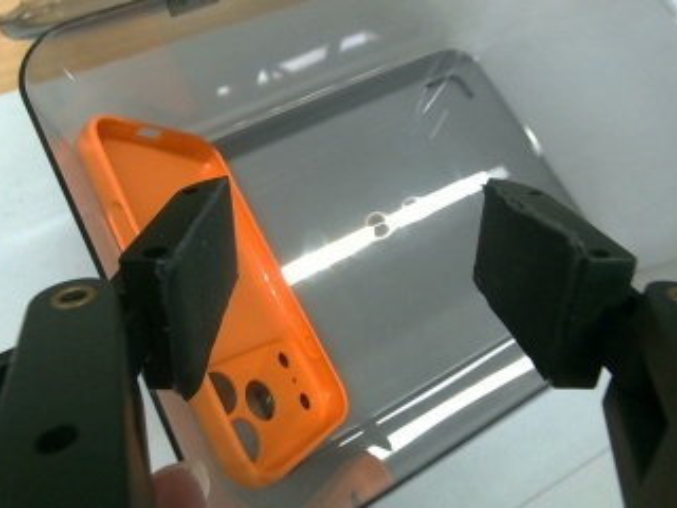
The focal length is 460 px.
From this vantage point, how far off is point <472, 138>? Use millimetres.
About 268 millimetres.
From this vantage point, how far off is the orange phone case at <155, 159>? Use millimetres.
About 204 millimetres.
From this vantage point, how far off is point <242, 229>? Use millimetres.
About 225 millimetres.
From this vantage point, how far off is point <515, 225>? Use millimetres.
About 99 millimetres.
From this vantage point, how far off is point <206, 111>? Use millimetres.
About 249 millimetres.
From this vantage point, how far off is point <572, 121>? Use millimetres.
About 259 millimetres.
